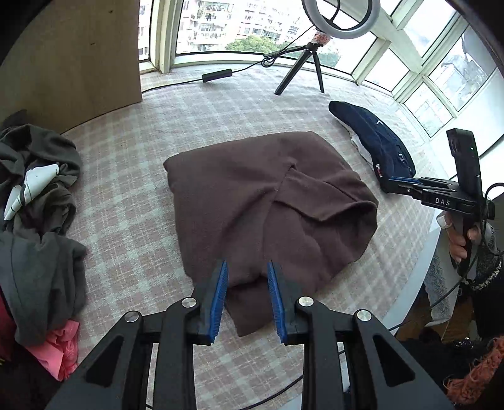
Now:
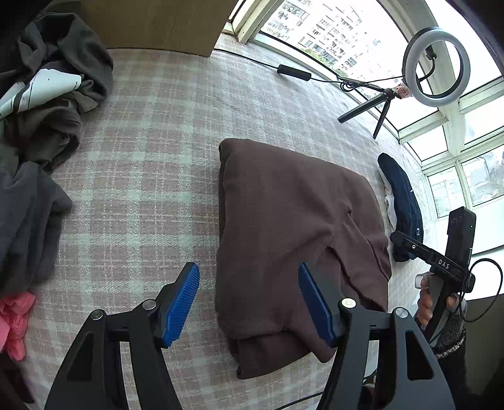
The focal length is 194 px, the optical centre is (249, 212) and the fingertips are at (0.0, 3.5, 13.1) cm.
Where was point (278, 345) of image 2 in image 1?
[259, 297]
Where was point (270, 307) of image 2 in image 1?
[232, 264]
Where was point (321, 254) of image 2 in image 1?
[268, 209]
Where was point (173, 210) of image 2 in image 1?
[152, 224]
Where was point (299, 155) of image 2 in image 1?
[233, 142]
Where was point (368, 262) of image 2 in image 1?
[335, 200]
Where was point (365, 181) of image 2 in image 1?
[312, 134]
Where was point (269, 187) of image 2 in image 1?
[202, 179]
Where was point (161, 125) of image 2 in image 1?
[125, 171]
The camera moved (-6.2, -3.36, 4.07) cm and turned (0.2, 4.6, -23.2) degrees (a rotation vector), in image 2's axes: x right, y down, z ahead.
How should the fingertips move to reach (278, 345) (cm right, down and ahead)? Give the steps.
Match in image 1: (259, 297)
Lens distortion: too large to triangulate
Depth by eye ≈ 13.1 cm
Right of the camera ≈ 2.4 cm
Down from the camera ≈ 10.9 cm
Offset = (right, down, depth) - fingertips = (2.4, 10.9, 13.1) - (0.0, 3.5, 13.1) = (2.4, 7.4, 0.0) cm
Would the fingertips close on that exact spot? no
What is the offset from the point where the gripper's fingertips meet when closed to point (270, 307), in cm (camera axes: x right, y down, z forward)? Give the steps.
Match in image 1: (232, 264)
Lens distortion: small
With the camera's turn undone = (232, 264) rotated by (-0.2, -4.6, 23.2) degrees = (197, 251)
Parallax in x = 197 - 270 = -73 px
Pixels from centre = 197 - 249 = -52 px
Depth = (focal length * move right - pixels from centre * move ahead) / parallax = (194 * (-6.2) - (-52) * 4.07) / (-73) = (-1202.8 - (-211.64)) / (-73) = -991.16 / (-73) = 13.6 cm
Right of the camera ≈ 1.5 cm
Down from the camera ≈ 7.4 cm
Offset = (right, down, depth) - fingertips = (1.5, 7.4, 13.6) - (0.0, 3.5, 13.1) = (1.5, 3.9, 0.5) cm
Would the fingertips close on that exact spot? no
